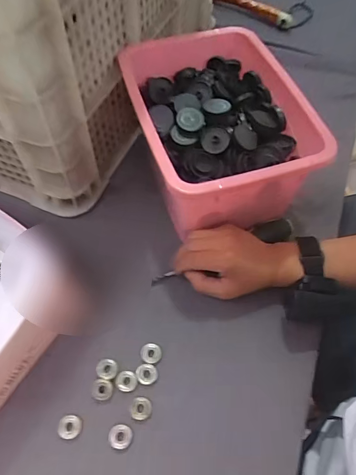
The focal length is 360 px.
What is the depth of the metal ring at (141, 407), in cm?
37.3
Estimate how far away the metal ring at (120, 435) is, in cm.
36.0
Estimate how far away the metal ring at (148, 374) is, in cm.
39.0
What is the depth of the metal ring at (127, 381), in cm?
38.6
